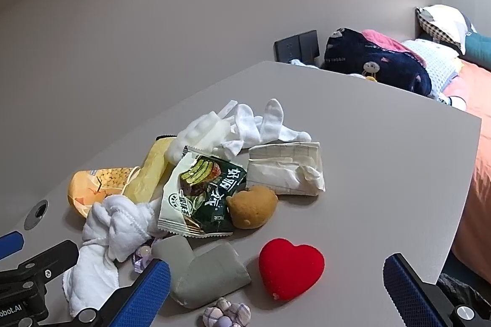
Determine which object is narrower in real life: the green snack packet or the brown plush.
brown plush

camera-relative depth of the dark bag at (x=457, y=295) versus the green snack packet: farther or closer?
farther

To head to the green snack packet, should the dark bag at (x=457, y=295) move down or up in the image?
up

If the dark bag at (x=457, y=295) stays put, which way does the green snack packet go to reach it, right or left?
right

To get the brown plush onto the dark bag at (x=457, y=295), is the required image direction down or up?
down

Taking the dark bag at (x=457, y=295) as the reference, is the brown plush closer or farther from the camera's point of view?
closer

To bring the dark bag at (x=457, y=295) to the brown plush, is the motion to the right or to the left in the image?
left

